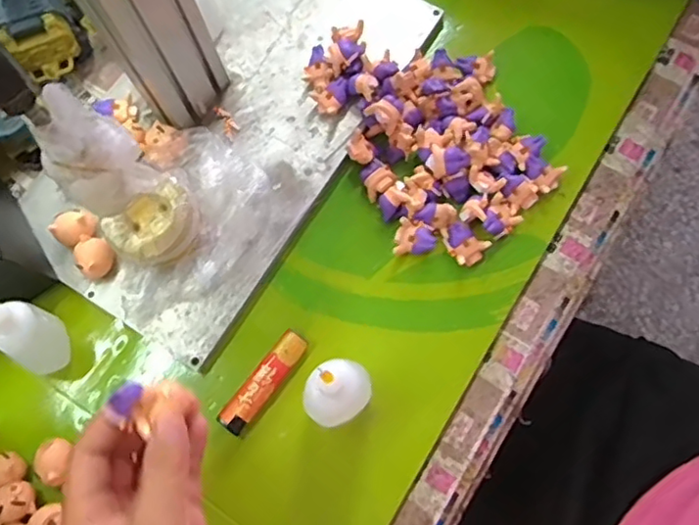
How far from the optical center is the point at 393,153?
487 millimetres

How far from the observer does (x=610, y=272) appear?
113.0 cm

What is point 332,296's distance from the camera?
18.02 inches

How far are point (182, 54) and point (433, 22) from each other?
21.2 cm

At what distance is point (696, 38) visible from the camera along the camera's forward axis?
0.50 meters

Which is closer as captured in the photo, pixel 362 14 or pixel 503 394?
pixel 503 394

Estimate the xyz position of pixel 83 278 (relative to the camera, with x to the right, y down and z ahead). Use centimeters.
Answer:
(-20.0, 1.2, 46.4)

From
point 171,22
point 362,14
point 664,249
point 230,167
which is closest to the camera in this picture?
point 171,22

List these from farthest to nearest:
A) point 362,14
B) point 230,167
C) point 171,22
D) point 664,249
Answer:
point 664,249
point 362,14
point 230,167
point 171,22

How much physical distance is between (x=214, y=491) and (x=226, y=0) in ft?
1.32

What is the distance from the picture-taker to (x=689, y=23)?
50.8 cm

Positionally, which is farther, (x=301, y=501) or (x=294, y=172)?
(x=294, y=172)

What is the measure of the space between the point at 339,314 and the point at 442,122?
0.552 ft

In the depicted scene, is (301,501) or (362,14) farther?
(362,14)

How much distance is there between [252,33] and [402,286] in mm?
253

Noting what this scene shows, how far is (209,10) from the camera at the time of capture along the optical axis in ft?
1.63

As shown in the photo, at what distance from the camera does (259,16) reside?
1.732 feet

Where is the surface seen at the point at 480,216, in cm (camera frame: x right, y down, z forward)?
(9.4, -3.3, 44.6)

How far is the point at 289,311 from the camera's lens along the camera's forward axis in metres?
0.45

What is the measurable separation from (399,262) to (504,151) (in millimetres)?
115

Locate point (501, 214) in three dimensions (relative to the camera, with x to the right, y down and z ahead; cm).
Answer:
(11.2, -3.6, 45.5)

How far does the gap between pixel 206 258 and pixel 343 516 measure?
20.3 centimetres

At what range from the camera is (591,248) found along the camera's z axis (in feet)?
1.51
